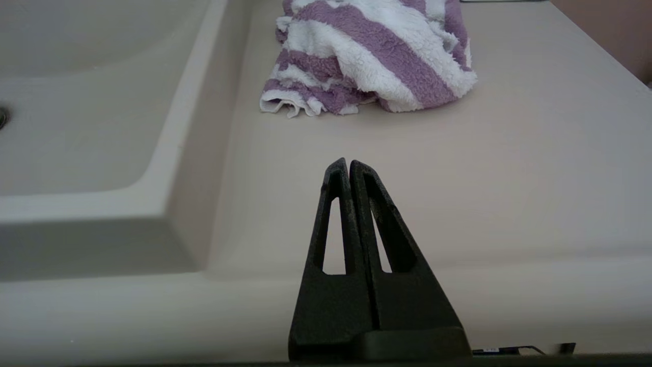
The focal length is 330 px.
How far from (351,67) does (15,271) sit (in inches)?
9.43

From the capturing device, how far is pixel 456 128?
0.894ft

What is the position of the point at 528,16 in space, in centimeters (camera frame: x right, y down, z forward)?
(24.0, -20.3, 38.8)

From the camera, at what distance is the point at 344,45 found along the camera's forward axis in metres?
0.236

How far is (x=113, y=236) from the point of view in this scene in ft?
0.528

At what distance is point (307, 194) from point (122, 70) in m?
0.300

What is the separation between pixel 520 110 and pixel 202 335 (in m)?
0.299

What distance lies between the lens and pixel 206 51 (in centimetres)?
23.8

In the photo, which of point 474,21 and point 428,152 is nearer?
point 428,152

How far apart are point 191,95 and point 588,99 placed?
33.4cm

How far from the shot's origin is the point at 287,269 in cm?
19.5

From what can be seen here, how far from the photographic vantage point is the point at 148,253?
0.570 feet

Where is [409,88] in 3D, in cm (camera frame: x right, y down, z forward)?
(6.2, -7.3, 24.9)

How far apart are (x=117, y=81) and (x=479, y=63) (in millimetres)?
401

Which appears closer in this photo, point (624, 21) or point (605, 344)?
point (605, 344)

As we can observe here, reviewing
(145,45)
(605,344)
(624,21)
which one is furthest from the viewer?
(624,21)

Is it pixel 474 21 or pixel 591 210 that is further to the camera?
pixel 474 21

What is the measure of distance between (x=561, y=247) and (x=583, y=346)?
0.058 metres

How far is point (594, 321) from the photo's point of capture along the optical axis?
18.5 cm

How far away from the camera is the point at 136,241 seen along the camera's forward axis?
0.165 metres

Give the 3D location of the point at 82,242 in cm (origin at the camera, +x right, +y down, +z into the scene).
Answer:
(-12.3, 2.9, 16.3)

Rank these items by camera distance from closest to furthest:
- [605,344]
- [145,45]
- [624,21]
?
[605,344], [145,45], [624,21]

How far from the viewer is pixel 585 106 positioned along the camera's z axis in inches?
11.30
